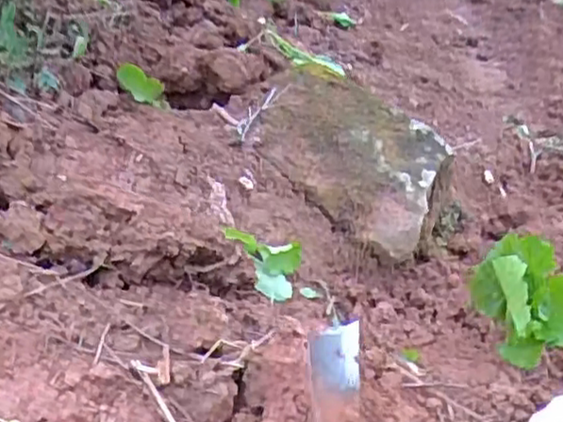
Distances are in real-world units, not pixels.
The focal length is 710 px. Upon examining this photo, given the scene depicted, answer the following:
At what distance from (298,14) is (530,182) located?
0.699m

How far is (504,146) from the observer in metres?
1.781

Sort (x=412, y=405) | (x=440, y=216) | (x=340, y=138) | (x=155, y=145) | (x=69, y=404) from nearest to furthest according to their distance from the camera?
1. (x=69, y=404)
2. (x=412, y=405)
3. (x=155, y=145)
4. (x=340, y=138)
5. (x=440, y=216)

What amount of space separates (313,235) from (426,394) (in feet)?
0.997

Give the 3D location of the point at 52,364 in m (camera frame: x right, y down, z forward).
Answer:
(-0.224, 0.150, 0.691)

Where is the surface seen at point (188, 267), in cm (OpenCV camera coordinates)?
(-10.8, 6.5, 81.9)

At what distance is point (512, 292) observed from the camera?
2.791 feet

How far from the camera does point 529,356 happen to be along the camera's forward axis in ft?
2.835

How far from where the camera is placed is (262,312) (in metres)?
0.872

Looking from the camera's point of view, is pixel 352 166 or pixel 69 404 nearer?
pixel 69 404

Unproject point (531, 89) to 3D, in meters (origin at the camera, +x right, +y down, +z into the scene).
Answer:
(0.909, -0.441, 2.609)

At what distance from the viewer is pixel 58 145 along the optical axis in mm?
947

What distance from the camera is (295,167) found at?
1.086m

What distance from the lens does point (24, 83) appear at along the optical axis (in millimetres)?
1006

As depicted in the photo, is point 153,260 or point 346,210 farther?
point 346,210

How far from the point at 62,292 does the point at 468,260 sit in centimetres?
72.2

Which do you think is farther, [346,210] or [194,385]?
[346,210]

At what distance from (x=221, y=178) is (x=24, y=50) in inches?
13.65

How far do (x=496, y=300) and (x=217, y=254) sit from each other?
1.250 ft

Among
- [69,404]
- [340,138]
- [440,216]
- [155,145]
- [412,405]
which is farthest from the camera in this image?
[440,216]

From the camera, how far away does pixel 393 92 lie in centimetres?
173.5

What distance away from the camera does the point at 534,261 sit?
87.9 cm

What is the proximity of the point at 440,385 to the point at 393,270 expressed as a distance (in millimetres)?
275
